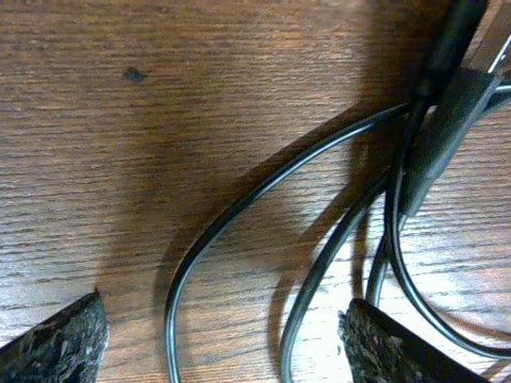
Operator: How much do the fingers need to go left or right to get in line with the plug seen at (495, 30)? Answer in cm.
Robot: Right: 5.5 centimeters.
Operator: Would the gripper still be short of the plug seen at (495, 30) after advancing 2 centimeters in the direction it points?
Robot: No.
